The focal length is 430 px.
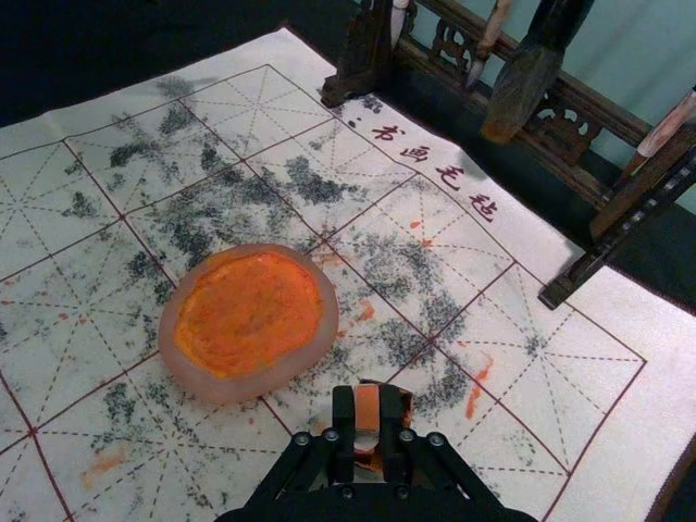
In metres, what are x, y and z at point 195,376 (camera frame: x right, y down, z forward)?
(-0.079, 0.061, 0.225)

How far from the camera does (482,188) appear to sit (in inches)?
13.55

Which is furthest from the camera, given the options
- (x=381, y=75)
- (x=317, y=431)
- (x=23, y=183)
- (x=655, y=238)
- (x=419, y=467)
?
(x=381, y=75)

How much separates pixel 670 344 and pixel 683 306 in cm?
3.7

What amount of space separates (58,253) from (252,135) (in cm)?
17.0

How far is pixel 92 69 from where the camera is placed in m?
0.388

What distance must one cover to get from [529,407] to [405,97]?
29.4 centimetres

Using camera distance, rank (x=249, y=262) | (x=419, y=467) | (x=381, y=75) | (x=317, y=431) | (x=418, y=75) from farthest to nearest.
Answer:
1. (x=418, y=75)
2. (x=381, y=75)
3. (x=249, y=262)
4. (x=317, y=431)
5. (x=419, y=467)

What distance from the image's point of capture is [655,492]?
0.753 ft

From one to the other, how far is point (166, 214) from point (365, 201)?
144 mm

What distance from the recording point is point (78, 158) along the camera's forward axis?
0.324m

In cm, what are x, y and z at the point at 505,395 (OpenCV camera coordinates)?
(9.3, 7.9, 24.9)

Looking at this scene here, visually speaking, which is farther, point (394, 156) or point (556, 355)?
point (394, 156)

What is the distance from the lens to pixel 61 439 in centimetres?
21.7

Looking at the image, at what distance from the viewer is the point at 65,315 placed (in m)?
0.252

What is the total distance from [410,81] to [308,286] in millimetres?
267

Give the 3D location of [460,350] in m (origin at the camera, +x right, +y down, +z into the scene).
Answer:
(0.071, 0.055, 0.262)

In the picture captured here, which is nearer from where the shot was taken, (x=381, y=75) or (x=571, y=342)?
(x=571, y=342)

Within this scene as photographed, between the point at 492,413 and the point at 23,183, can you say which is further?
the point at 23,183

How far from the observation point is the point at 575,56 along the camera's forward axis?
0.366 metres

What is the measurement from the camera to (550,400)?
0.252m

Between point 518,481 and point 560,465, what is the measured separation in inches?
1.08

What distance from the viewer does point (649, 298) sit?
29.7 cm
